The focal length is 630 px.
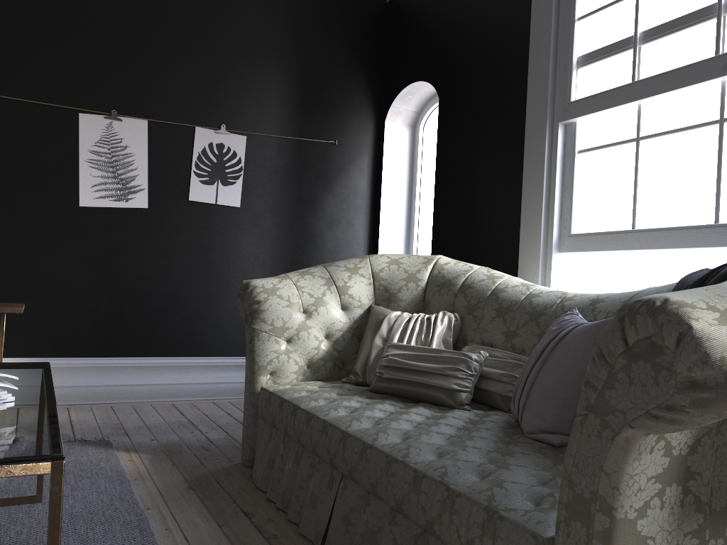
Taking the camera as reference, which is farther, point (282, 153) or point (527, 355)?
point (282, 153)

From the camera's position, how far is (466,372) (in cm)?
261

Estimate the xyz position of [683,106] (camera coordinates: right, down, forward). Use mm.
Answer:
(1476, -823, 2905)

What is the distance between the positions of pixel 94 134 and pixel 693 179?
12.6 ft

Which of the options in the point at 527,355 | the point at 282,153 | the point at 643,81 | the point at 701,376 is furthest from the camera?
the point at 282,153

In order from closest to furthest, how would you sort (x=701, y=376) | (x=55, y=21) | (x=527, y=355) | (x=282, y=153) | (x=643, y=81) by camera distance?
1. (x=701, y=376)
2. (x=527, y=355)
3. (x=643, y=81)
4. (x=55, y=21)
5. (x=282, y=153)

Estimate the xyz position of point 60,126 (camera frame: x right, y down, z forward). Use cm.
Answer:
(-212, -111, 440)

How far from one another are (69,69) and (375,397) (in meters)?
3.34

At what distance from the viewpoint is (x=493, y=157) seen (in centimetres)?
415

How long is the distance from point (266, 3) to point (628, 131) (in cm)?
322

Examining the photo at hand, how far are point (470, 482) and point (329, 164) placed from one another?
13.3 ft

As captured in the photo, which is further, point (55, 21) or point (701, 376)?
point (55, 21)

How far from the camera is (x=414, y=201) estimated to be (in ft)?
18.2

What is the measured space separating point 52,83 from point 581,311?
3.85 metres

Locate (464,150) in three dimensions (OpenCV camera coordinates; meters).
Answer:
(0.71, -0.95, 4.44)

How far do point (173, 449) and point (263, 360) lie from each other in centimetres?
78

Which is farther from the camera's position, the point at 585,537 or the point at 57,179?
the point at 57,179

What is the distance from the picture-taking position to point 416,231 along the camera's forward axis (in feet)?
18.2

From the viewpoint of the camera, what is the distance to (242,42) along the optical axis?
499 centimetres

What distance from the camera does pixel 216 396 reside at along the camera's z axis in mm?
4906

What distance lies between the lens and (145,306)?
185 inches

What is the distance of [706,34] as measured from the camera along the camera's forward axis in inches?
109

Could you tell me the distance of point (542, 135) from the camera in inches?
140
